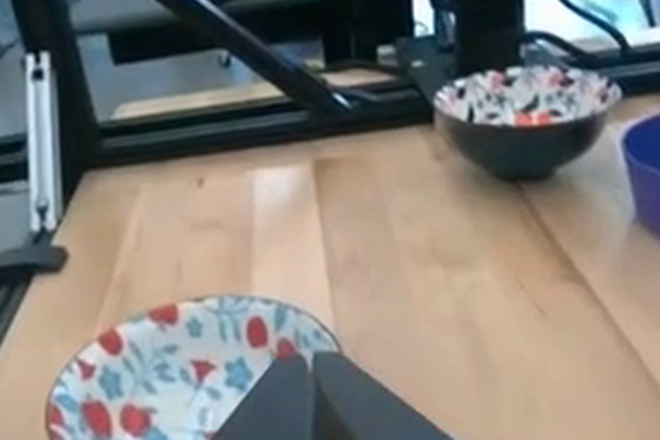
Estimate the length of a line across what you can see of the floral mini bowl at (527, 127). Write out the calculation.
True size ~ 10.3 cm
Opposite edges: (438, 124), (603, 124)
Size in pixels = 603 - 438 = 165 px
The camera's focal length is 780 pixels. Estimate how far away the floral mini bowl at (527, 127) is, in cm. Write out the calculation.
Depth = focal length * true size / size in pixels = 780 * 10.3 / 165 = 48.7 cm
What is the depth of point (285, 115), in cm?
67.0
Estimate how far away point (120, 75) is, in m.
0.932
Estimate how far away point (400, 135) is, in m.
0.647
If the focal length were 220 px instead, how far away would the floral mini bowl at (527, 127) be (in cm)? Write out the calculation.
Depth = focal length * true size / size in pixels = 220 * 10.3 / 165 = 13.7 cm
